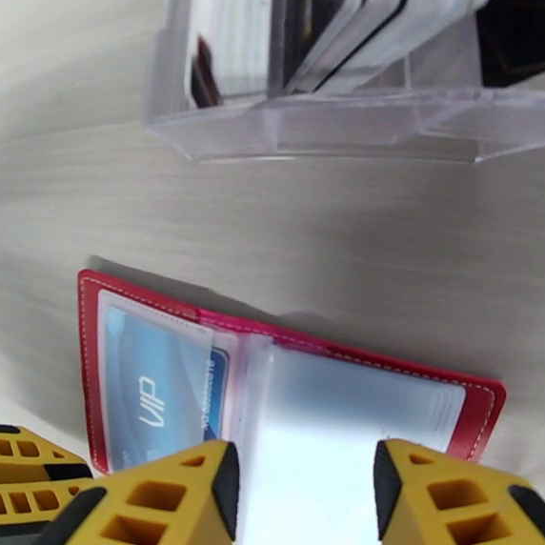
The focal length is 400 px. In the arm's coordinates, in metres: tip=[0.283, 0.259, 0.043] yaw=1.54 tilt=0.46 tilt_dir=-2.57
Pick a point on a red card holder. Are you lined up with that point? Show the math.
Red card holder: pixel (486, 394)
Going straight down, the gripper lands at: (344, 413)
Gap right in the picture ≈ 0.044 m
Gap up in the picture ≈ 0.006 m
Picture right, in the arm's axes = (cos(yaw), sin(yaw)) = (cos(1.54), sin(1.54)) = (0.031, 1.000)
Picture up, in the arm's axes = (-sin(yaw), cos(yaw)) = (-1.000, 0.031)
Move = gap right · picture right + gap up · picture up = 0.044 · (0.031, 1.000) + 0.006 · (-1.000, 0.031) = (-0.005, 0.044) m
Target = tip + move = (0.283, 0.259) + (-0.005, 0.044) = (0.278, 0.303) m
Distance to move = √((-0.005)² + 0.044²) = 0.044 m
Lined up (within 0.02 m)? 0.044 ≥ 0.02, so no
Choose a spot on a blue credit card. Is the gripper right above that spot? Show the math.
Blue credit card: pixel (166, 378)
Going straight down, the gripper lands at: (344, 413)
Gap right in the picture ≈ -0.060 m
Gap up in the picture ≈ 0.005 m
Picture right, in the arm's axes = (cos(yaw), sin(yaw)) = (cos(1.54), sin(1.54)) = (0.031, 1.000)
Picture up, in the arm's axes = (-sin(yaw), cos(yaw)) = (-1.000, 0.031)
Move = gap right · picture right + gap up · picture up = -0.060 · (0.031, 1.000) + 0.005 · (-1.000, 0.031) = (-0.007, -0.060) m
Target = tip + move = (0.283, 0.259) + (-0.007, -0.060) = (0.276, 0.199) m
Distance to move = √((-0.007)² + (-0.060)²) = 0.060 m
Lined up (within 0.02 m)? 0.060 ≥ 0.02, so no
